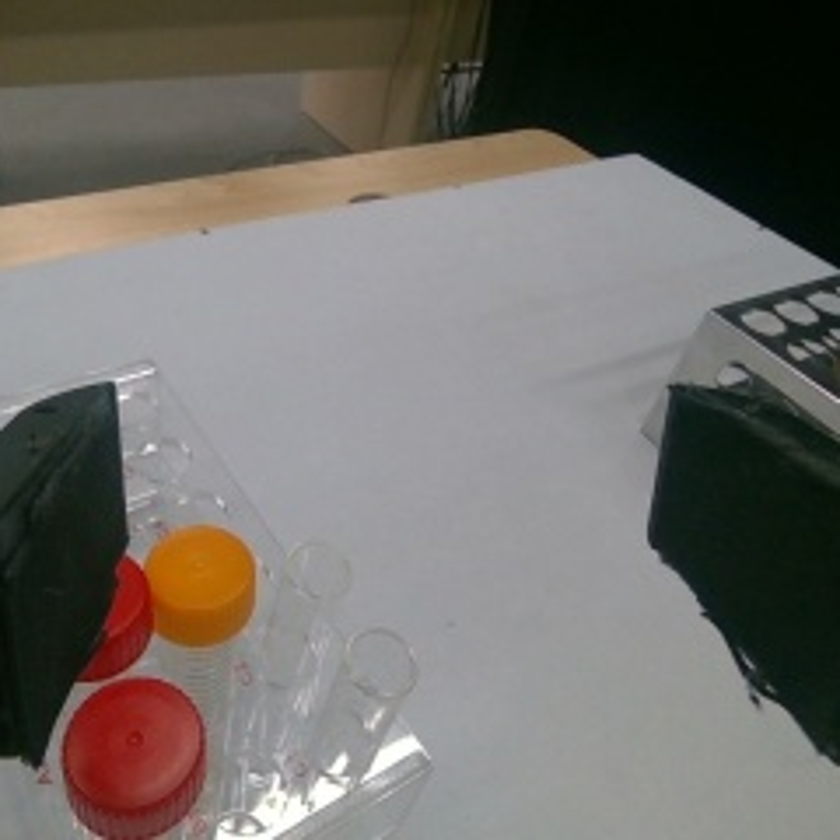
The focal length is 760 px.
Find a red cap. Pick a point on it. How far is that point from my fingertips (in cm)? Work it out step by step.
Where the fingertips would meet: at (378, 433), depth ≈ 11.2 cm
Red cap: at (134, 754), depth ≈ 10.9 cm
Ahead = object depth − fingertip depth = 10.9 − 11.2 = -0.3 cm
Right of the fingertips ≈ -3.5 cm
Down from the fingertips ≈ 4.6 cm
Total distance = √(ahead² + right² + down²) = √((-0.3)² + (-3.5)² + 4.6²) = 5.8 cm
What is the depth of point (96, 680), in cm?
12.6
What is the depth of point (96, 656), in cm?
12.3
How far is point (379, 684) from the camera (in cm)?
14.5
